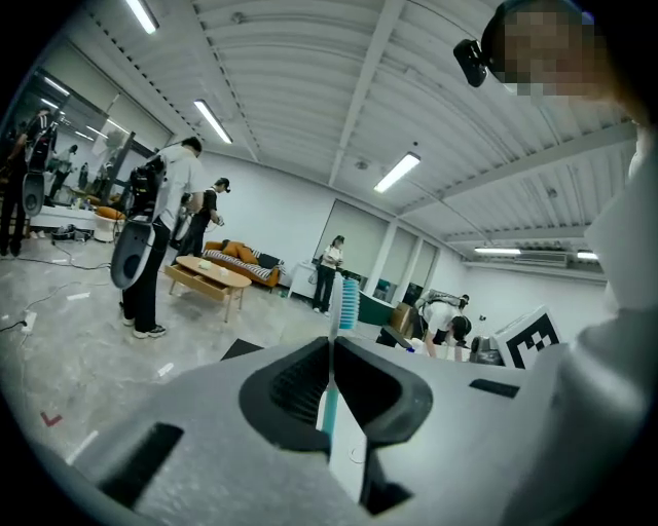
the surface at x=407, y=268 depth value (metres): 4.13
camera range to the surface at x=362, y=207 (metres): 3.82
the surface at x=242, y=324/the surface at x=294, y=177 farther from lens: surface at x=294, y=177
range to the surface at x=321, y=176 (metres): 3.35
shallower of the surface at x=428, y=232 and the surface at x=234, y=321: surface at x=234, y=321
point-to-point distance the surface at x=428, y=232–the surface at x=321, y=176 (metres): 3.17
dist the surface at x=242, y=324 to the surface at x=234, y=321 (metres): 0.10
